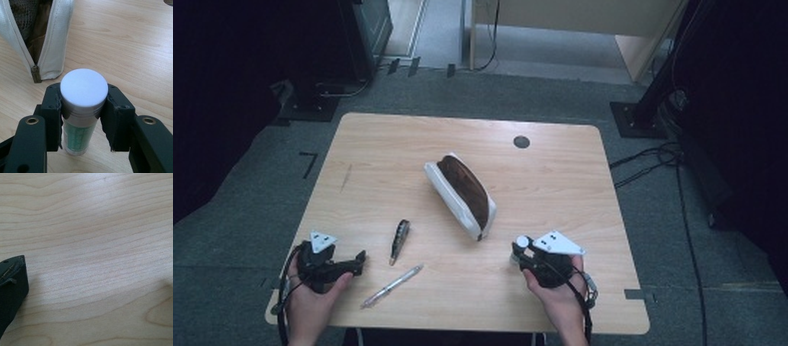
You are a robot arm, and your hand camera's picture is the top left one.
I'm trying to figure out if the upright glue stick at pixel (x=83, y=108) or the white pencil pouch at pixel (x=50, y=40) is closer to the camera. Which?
The upright glue stick.
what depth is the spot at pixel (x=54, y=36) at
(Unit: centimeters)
15 centimeters.
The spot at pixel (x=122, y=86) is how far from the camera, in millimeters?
208 millimeters.
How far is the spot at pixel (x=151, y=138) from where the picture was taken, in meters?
0.06 meters.
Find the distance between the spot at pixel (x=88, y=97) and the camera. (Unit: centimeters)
8 centimeters.
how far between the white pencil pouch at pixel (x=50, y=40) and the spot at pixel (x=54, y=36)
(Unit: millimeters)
6 millimeters.
